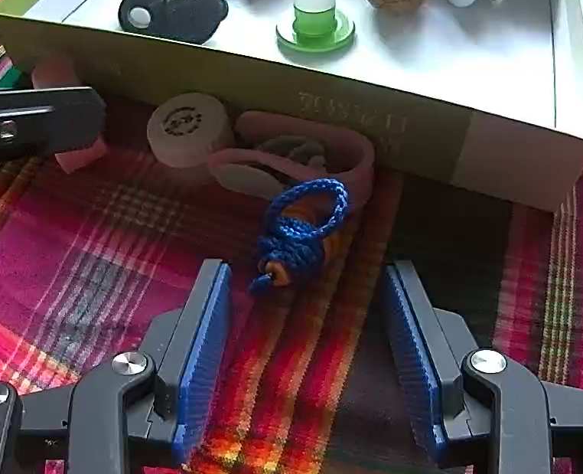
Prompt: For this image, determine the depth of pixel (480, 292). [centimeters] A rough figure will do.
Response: 13 cm

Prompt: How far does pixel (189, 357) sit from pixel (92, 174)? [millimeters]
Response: 100 mm

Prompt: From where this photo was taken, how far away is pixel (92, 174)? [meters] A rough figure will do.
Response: 0.16 m

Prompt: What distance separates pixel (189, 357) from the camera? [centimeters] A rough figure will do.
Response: 9 cm

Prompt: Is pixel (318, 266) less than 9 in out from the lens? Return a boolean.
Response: True

